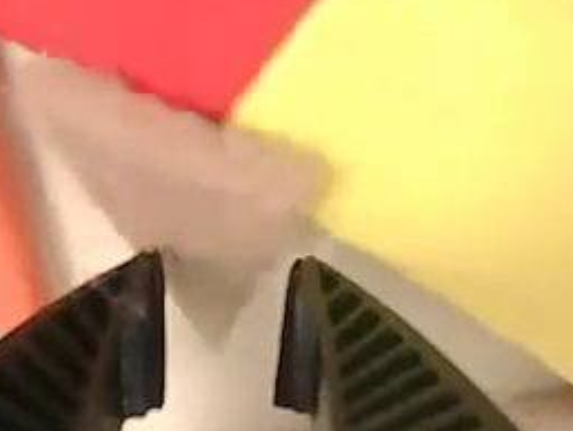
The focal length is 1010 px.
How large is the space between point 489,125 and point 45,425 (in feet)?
0.21

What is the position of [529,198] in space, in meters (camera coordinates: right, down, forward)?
(0.031, -0.002, 0.133)

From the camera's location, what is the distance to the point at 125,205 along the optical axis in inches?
5.07

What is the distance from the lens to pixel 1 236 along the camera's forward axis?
127mm

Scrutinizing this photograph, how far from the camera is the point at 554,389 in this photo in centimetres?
15.5

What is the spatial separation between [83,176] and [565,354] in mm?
71

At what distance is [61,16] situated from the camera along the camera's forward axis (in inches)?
4.48

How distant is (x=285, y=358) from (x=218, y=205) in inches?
0.80

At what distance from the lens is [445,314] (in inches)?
5.87

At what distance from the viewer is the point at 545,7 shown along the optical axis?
4.75 inches

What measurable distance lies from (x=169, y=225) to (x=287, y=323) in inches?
0.81

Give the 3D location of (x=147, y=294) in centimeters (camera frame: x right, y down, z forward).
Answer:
(-1.6, 0.9, 11.6)

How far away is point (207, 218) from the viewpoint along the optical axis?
126 mm

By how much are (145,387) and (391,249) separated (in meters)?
0.04

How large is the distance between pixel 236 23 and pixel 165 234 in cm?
3.0

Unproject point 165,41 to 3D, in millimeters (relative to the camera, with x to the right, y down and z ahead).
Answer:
(-14, -20, 117)

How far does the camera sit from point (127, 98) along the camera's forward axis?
0.12 meters

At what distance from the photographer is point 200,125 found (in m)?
0.12
